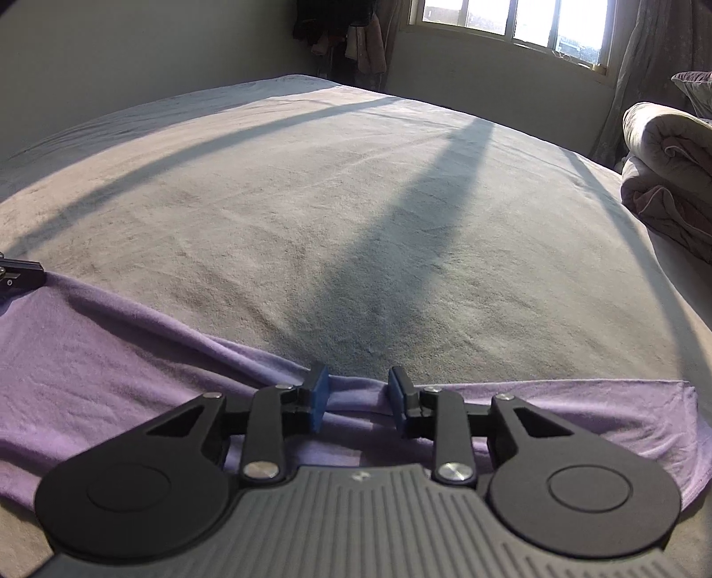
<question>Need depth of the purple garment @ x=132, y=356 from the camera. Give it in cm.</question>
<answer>That's 14.8 centimetres.</answer>
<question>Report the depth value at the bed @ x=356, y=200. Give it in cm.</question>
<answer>I'd estimate 31.4 centimetres.</answer>
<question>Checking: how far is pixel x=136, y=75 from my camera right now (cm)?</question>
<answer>115.4 centimetres from the camera.</answer>
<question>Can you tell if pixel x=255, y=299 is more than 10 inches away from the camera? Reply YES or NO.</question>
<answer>NO</answer>
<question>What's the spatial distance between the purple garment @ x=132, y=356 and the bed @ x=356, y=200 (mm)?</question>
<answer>It's about 239 millimetres.</answer>
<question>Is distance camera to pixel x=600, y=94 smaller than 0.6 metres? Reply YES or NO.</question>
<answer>NO</answer>
